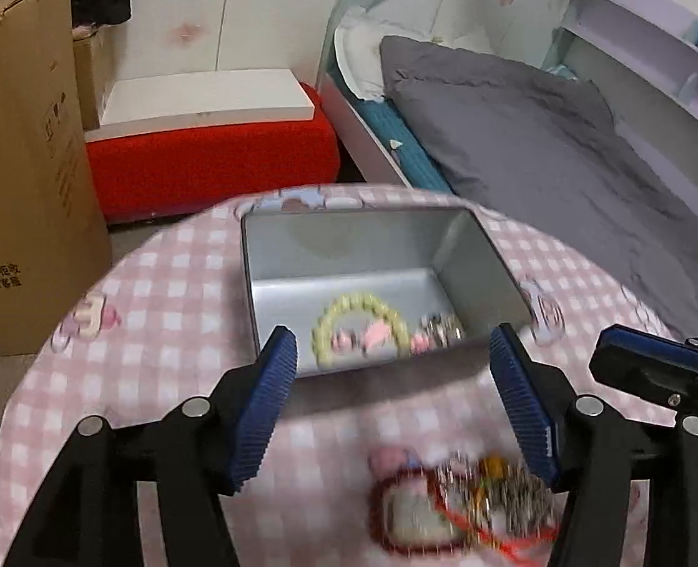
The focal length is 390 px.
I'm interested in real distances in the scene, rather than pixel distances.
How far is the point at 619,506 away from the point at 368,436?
6.60 inches

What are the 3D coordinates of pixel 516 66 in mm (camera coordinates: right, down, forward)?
(587, -767, 1126)

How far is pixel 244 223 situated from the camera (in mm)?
191

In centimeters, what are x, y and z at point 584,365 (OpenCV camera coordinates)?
(18.0, 7.0, 25.6)

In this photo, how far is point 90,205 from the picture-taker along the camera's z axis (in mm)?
799

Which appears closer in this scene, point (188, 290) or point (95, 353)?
point (95, 353)

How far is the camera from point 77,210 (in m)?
0.695

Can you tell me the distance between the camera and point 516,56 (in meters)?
1.437

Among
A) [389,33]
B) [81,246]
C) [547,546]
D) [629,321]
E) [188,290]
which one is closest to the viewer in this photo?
[547,546]

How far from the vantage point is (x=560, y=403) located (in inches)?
2.98

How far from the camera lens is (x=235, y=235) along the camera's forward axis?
0.890 ft

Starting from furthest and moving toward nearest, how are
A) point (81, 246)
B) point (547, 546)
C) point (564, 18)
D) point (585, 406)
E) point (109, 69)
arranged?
point (564, 18)
point (109, 69)
point (81, 246)
point (547, 546)
point (585, 406)

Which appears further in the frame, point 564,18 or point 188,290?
point 564,18

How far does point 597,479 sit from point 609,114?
179.1 cm

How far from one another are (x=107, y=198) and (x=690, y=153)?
2062 mm

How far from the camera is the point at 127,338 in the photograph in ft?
0.669

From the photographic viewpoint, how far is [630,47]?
108.6 centimetres

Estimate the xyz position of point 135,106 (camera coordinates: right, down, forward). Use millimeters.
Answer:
(-627, -472, 893)

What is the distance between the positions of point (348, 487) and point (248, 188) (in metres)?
1.070

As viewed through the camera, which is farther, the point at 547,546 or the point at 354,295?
the point at 354,295

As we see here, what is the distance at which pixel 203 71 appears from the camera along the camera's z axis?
1.092 meters

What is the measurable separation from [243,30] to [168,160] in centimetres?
51.3

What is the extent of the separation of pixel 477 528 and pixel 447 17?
1580 millimetres
